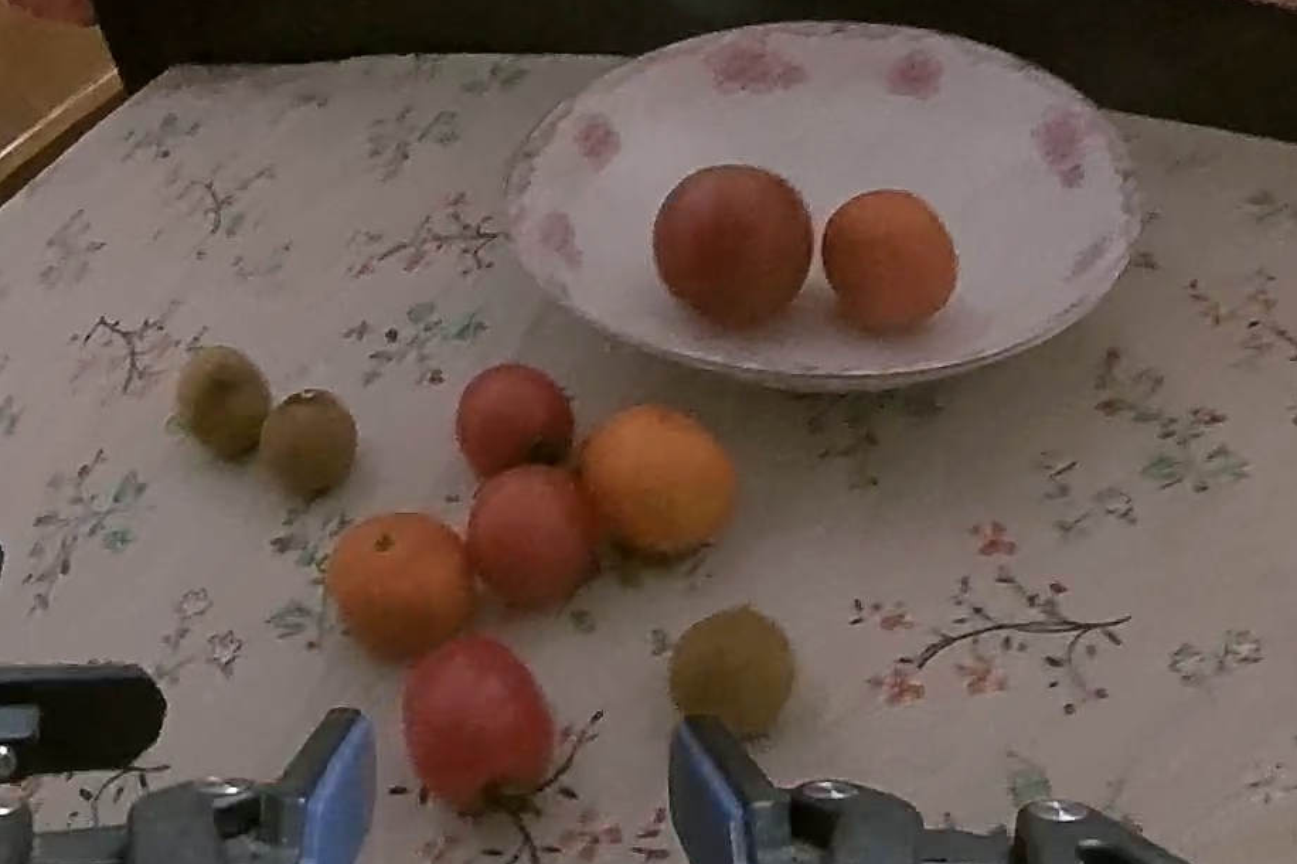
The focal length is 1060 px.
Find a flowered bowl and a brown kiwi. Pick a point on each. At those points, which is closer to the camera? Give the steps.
Flowered bowl: at (1048, 133), depth ≈ 28.1 cm
Brown kiwi: at (732, 672), depth ≈ 19.4 cm
Compare the depths: 19.4 < 28.1
Closer to the camera: brown kiwi
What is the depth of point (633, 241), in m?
0.31
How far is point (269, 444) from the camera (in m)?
0.27
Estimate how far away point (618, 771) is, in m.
0.21
